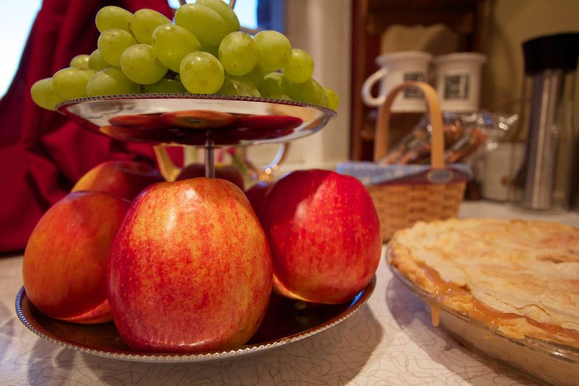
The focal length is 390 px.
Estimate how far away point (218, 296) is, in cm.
18.7
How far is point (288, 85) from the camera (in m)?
0.25
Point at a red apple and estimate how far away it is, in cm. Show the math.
Location: (189, 269)
Edges: (167, 351), (214, 178)
Apparent size = √((214 − 167)² + (351 − 178)²) = 179 px
Real size ≈ 8.7 cm
Depth = focal length × real size / apparent size = 390 × 8.7 / 179 = 19.0 cm
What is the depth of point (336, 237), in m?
0.23
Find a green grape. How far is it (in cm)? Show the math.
Location: (111, 83)
Edges: (87, 83), (140, 85)
Apparent size = √((140 − 87)² + (85 − 83)²) = 53 px
Real size ≈ 2.9 cm
Depth = focal length × real size / apparent size = 390 × 2.9 / 53 = 21.3 cm
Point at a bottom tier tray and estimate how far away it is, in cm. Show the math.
Location: (269, 333)
Edges: (28, 328), (365, 301)
Apparent size = √((365 − 28)² + (328 − 301)²) = 338 px
Real size ≈ 19.2 cm
Depth = focal length × real size / apparent size = 390 × 19.2 / 338 = 22.2 cm
